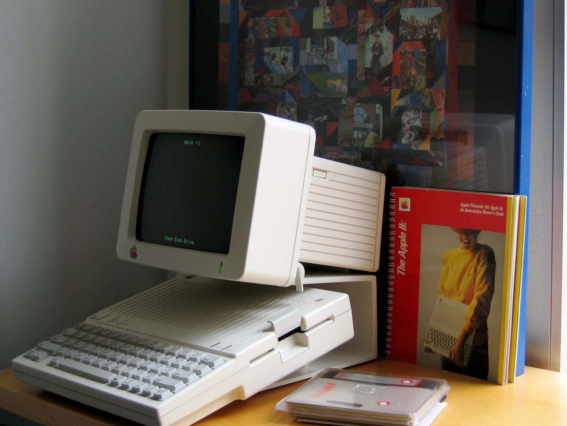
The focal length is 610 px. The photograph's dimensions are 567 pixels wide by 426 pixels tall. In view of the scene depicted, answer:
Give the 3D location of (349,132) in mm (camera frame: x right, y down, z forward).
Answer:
(139, -166, 1267)

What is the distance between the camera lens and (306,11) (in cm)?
131

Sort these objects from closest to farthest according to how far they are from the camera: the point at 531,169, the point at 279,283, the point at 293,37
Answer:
the point at 279,283, the point at 531,169, the point at 293,37

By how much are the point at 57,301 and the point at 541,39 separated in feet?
3.66

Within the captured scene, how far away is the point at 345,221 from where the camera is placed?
3.58 ft

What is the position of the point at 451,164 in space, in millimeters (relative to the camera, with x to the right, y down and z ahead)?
(320, -93, 1148)

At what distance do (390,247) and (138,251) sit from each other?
1.55 ft

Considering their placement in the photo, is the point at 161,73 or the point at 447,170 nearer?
the point at 447,170

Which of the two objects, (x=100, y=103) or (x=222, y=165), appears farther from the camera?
(x=100, y=103)

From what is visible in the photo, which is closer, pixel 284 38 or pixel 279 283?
pixel 279 283

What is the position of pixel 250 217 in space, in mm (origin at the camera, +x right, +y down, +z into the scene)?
(-48, 7, 883)

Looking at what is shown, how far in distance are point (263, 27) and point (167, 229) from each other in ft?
1.90

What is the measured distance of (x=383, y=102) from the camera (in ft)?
4.01

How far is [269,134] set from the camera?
0.90m

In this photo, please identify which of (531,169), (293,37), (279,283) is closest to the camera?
(279,283)

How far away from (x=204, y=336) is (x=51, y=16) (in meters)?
0.78

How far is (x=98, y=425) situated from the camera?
2.77 ft

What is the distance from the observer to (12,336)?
1249mm

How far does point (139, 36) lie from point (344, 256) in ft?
2.50

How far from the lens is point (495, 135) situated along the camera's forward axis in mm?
1090

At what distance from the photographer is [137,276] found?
4.93 feet

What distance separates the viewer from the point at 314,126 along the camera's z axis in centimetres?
131

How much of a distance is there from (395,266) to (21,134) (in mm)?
786
